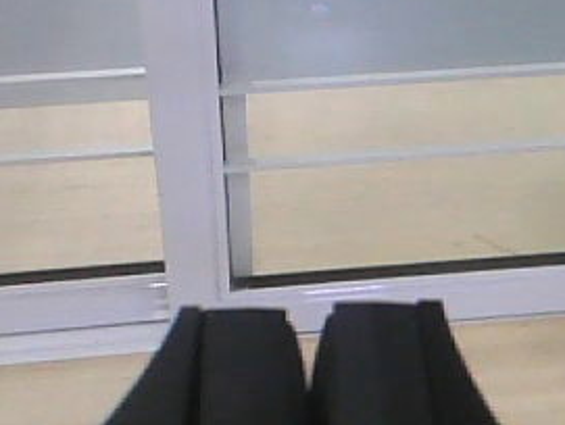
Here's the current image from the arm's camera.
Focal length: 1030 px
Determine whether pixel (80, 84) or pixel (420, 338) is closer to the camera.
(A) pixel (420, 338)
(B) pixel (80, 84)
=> A
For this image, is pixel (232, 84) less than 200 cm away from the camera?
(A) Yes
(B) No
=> A
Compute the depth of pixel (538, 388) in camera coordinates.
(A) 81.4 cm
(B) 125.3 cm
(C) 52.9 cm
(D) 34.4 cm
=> B
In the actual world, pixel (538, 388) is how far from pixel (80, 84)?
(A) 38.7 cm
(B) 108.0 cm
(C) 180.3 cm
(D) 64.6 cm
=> D
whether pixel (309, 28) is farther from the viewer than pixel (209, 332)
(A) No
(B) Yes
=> B
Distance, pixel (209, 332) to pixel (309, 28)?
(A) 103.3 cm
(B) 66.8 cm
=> A
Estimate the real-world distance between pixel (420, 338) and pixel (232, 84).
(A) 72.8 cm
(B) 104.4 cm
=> B
